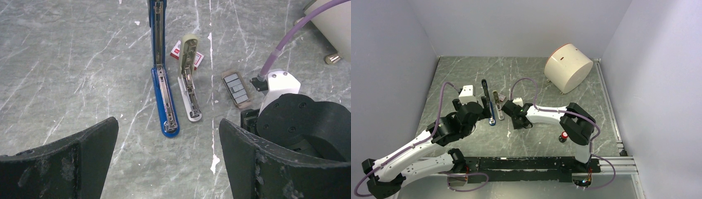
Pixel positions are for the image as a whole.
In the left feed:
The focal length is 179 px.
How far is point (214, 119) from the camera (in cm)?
38.8
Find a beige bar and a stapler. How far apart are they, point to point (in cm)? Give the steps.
Beige bar: pixel (189, 82), depth ≈ 36.1 cm
Stapler: pixel (163, 95), depth ≈ 35.7 cm
Gap across the image ≈ 5.7 cm
Depth gap = 36.1 - 35.7 = 0.4 cm
Distance = sqrt(gap across the image^2 + depth gap^2) = sqrt(5.7^2 + 0.4^2) = 5.7 cm
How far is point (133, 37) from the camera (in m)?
0.409
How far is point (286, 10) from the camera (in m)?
0.498
